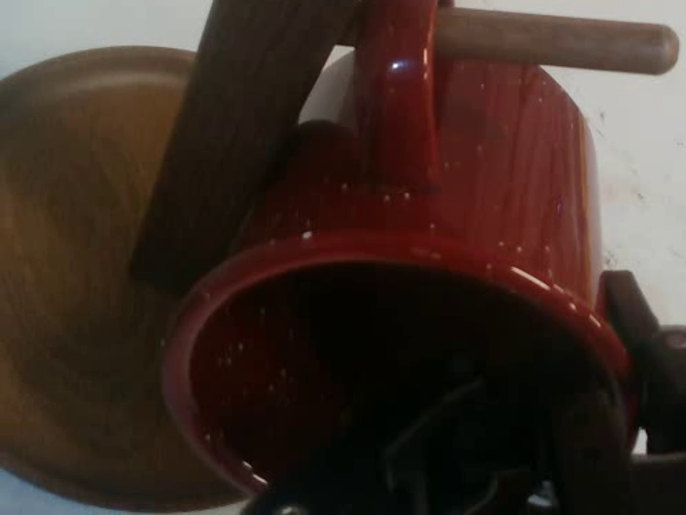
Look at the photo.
> Work out how far the wooden mug tree is from the camera's viewpoint.
[A] 961 millimeters
[B] 288 millimeters
[C] 526 millimeters
[D] 158 millimeters
D
> Longest visible extent of the low peg?
[A] 206 millimeters
[B] 124 millimeters
[C] 75 millimeters
[D] 46 millimeters
D
